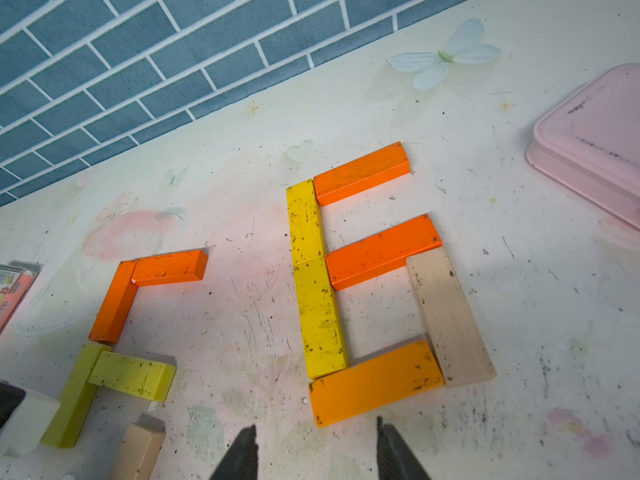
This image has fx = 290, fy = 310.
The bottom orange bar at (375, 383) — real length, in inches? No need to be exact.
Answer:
approx. 3 in
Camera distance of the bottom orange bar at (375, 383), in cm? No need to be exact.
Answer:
approx. 19 cm
